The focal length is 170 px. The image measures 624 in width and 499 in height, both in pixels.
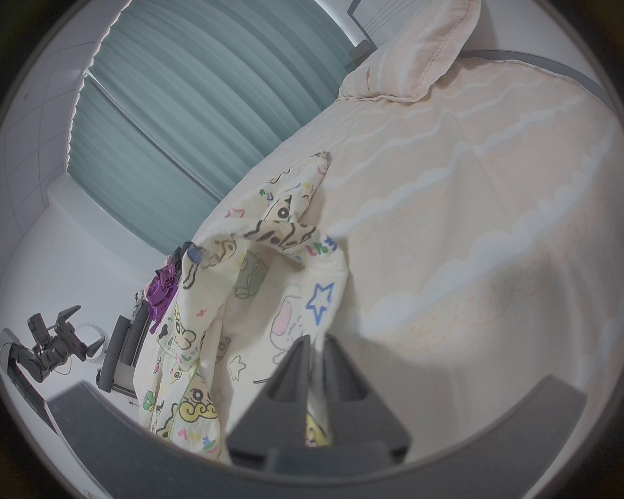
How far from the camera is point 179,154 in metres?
1.16

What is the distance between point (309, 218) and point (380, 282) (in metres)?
0.11

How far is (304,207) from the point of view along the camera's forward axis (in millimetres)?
159

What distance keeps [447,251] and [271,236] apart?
9.9 centimetres

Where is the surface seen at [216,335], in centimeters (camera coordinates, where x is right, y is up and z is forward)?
(-8.2, -7.4, 12.4)

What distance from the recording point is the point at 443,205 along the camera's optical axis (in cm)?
8.3

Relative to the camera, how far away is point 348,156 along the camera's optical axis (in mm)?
200

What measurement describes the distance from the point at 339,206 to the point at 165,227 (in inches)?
98.86

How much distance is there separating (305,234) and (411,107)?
276 millimetres

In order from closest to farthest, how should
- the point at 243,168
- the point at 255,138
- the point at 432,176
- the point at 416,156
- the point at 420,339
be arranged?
the point at 420,339, the point at 432,176, the point at 416,156, the point at 255,138, the point at 243,168

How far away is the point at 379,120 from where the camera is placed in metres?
0.22

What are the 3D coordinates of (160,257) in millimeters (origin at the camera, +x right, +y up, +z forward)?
(-2273, -131, 1989)

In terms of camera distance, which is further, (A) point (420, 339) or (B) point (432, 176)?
(B) point (432, 176)

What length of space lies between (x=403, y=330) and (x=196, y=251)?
13.4 centimetres

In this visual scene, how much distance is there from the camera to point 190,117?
964 mm

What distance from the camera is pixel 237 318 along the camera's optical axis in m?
0.13

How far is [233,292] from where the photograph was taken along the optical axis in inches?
5.37

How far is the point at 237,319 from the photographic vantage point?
5.17 inches

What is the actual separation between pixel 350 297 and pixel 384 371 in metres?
0.04

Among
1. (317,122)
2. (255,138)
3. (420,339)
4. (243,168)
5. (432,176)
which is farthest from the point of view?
(243,168)

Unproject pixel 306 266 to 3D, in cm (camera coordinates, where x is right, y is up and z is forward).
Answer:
(-0.3, -1.2, 11.5)

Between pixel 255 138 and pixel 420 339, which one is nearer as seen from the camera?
pixel 420 339
